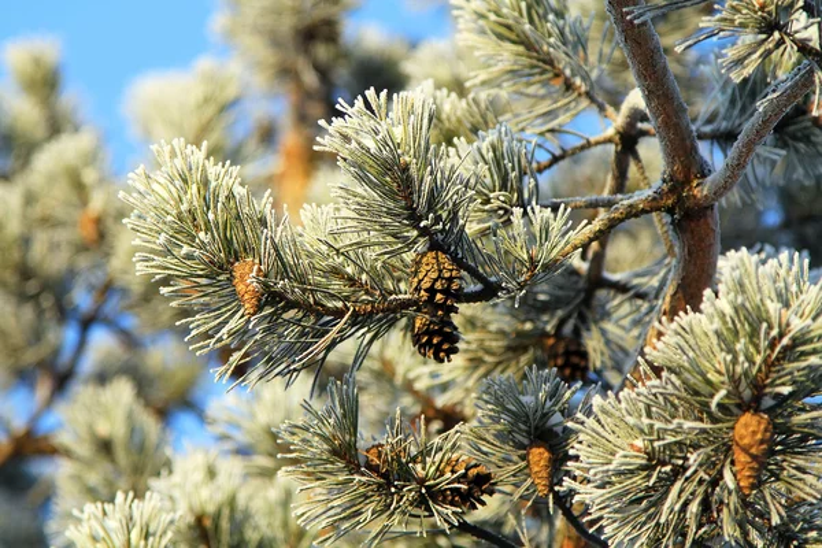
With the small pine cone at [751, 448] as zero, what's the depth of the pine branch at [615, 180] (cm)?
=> 33.8 centimetres
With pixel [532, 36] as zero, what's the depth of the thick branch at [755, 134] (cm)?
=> -23.9 centimetres
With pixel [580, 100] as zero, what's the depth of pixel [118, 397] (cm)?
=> 53.5 centimetres
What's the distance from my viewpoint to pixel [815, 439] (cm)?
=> 86.4 centimetres
